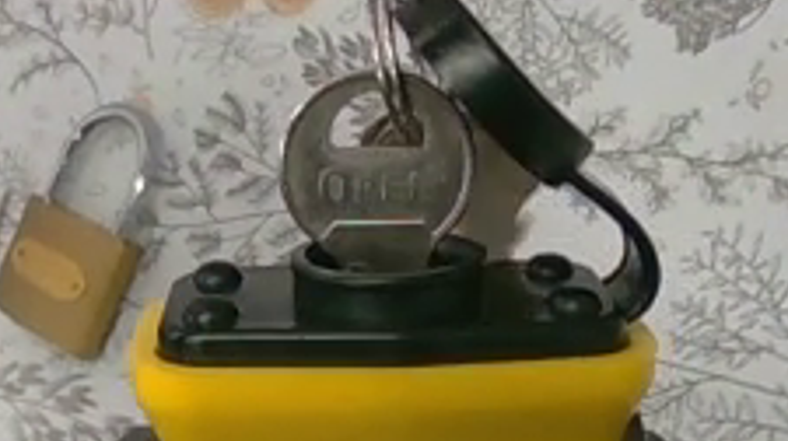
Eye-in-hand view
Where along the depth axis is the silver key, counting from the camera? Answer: ~140 mm
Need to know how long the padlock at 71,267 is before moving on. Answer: ~101 mm
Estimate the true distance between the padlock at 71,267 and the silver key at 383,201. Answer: ~434 mm
